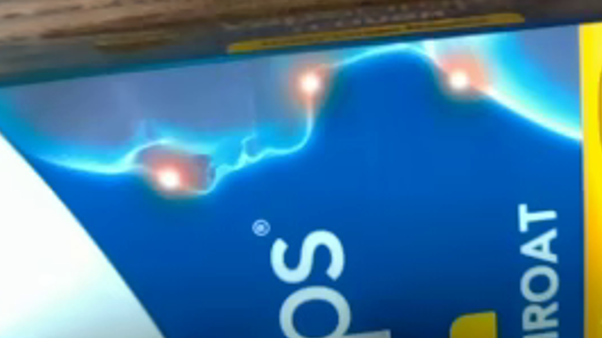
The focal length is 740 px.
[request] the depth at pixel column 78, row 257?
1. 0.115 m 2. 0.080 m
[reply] 2
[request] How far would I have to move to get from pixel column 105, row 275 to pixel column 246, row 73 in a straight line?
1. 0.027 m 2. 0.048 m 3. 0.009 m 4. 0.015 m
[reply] 1
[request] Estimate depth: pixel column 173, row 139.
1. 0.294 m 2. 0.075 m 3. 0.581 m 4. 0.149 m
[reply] 2
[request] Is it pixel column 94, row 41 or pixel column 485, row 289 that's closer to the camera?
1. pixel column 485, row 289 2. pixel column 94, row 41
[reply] 1
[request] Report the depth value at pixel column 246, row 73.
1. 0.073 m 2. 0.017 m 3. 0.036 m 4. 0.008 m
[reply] 1
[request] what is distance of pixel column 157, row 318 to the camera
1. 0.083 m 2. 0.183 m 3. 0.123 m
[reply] 1
